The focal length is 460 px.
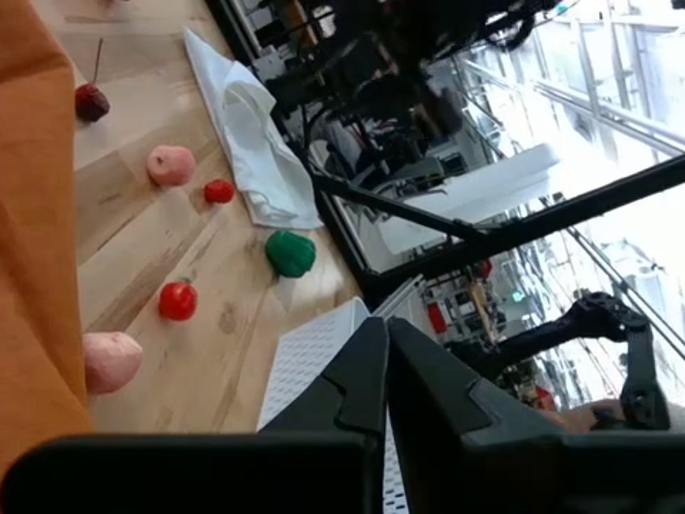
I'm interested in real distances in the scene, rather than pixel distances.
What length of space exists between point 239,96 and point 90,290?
332mm

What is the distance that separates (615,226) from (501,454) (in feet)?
15.578

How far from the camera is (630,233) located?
13.250 ft

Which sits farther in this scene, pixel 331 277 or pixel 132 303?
pixel 331 277

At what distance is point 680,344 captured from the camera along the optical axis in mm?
3605

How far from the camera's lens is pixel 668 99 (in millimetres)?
3160

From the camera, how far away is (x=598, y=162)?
3779 millimetres

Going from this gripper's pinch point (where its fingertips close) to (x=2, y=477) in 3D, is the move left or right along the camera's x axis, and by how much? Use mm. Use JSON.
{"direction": "left", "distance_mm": 123}

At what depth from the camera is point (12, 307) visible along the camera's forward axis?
177mm

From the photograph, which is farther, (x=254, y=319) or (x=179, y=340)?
(x=254, y=319)

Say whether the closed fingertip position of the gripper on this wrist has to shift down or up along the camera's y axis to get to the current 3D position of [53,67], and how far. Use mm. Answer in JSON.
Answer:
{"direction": "up", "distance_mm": 116}

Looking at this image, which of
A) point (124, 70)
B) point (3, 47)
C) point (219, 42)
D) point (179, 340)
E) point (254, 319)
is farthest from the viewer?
point (219, 42)

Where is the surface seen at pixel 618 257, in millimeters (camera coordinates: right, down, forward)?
(2441, 6, 4008)

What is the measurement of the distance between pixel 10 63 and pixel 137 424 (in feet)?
0.634

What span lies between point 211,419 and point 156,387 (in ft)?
0.182

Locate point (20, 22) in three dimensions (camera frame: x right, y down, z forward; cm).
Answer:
(-15.8, -11.6, 22.9)

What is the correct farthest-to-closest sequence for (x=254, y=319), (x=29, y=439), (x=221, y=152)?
1. (x=221, y=152)
2. (x=254, y=319)
3. (x=29, y=439)

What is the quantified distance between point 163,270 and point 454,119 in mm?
283

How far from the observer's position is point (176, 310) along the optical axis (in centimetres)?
30.3

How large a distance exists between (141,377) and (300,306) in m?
0.275

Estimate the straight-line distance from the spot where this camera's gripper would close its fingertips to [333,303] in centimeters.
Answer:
54.3

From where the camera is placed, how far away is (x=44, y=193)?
208mm

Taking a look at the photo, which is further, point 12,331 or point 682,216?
point 682,216

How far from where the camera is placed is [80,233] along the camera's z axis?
0.261 metres

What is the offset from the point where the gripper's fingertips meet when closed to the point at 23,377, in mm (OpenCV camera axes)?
(-127, 23, 57)

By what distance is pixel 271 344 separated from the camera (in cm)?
43.4

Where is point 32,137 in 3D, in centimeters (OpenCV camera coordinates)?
(-14.3, -5.5, 21.4)
